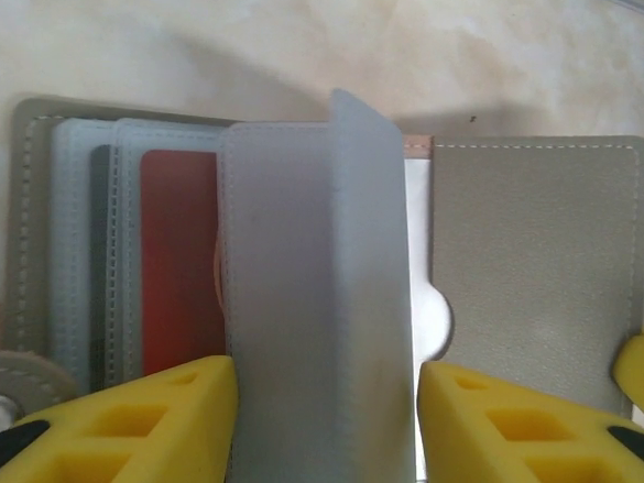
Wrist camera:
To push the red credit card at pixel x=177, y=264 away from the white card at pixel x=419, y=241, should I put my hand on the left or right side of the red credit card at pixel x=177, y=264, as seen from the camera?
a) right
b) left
a
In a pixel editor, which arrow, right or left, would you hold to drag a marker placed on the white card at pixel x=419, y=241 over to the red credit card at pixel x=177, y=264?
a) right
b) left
b
